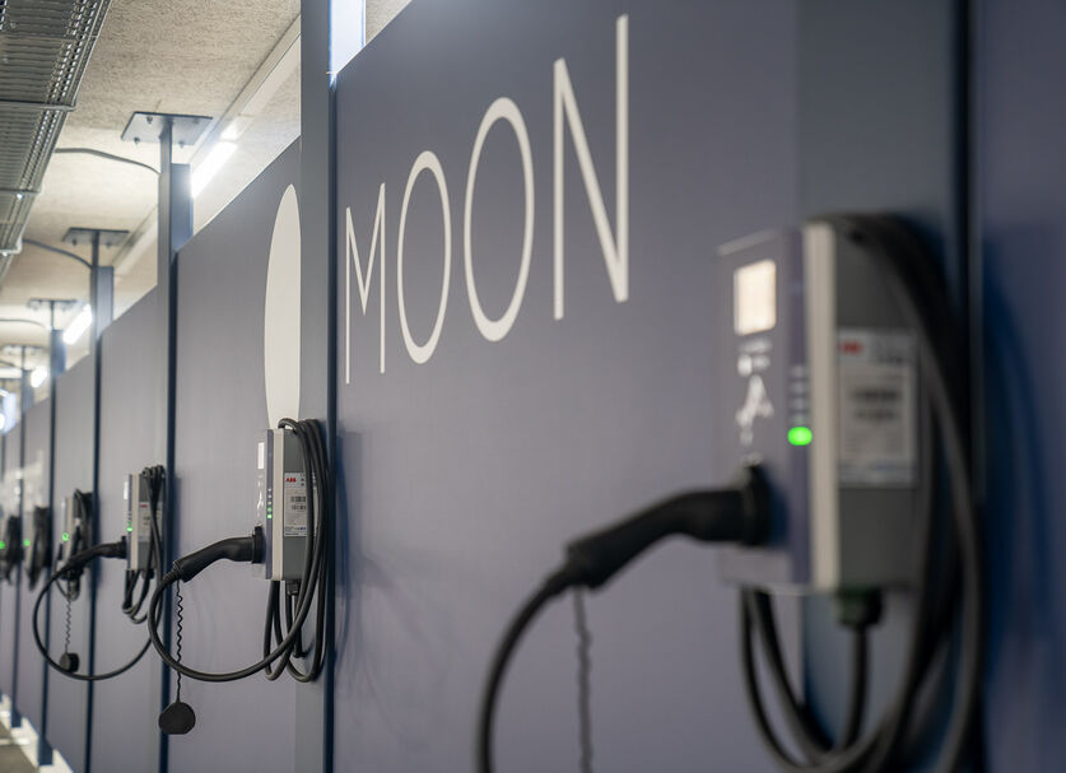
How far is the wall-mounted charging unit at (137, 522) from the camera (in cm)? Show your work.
Opposite edges: (136, 472), (139, 572)
Actual size ≈ 34.1 cm
Size in the image = √((139 - 136)² + (572 - 472)²) = 100 px
Focal length ≈ 1190 px
Distance = focal length × actual size / size in the image = 1190 × 34.1 / 100 = 405.8 cm
